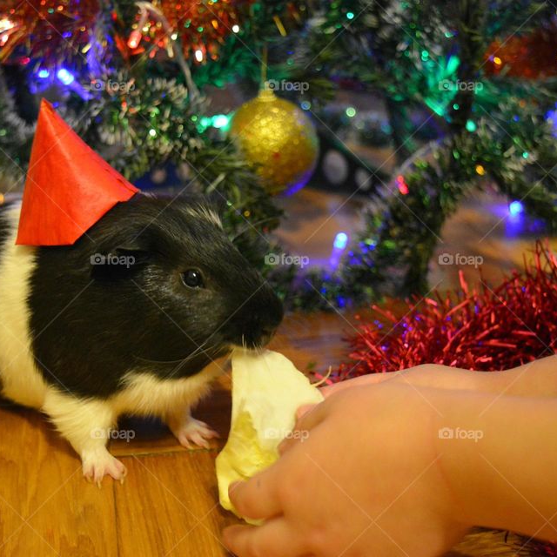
Prompt: Quick question, how long is the pale green vegetable? Roughly is fine. Spell it out.
Response: Eighty-eight millimetres.

Prompt: Grasp planning: width of the red party hat? Roughly is fine. Spell it out.
Response: Sixty-four millimetres.

Prompt: i wonder if the gold glitter ornament located at [277, 141] is wider than 120 millimetres
Return a boolean.
Response: False

